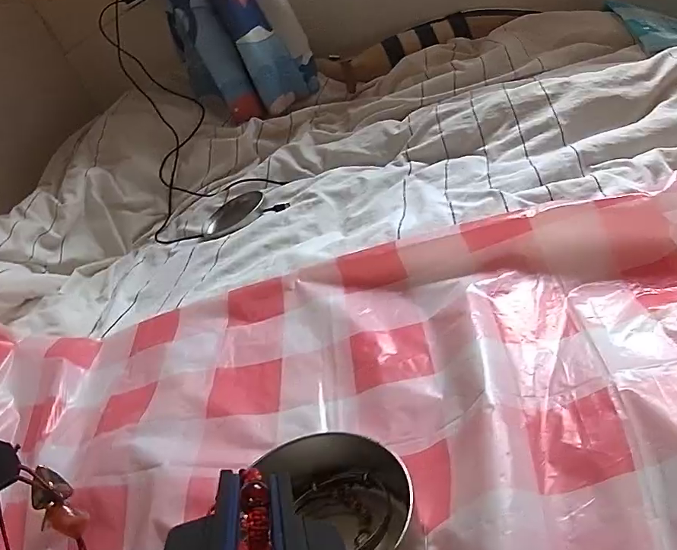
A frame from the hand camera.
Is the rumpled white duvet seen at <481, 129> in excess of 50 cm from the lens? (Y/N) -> Y
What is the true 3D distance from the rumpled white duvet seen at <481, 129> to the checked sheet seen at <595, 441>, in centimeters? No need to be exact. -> Just about 48 cm.
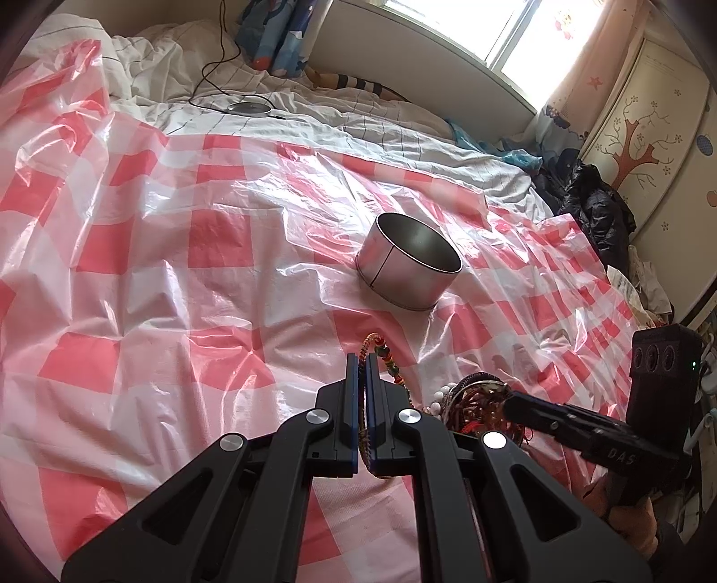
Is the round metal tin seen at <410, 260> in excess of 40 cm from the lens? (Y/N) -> N
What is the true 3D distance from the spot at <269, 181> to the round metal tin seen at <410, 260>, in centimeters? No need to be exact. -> Just about 18 cm.
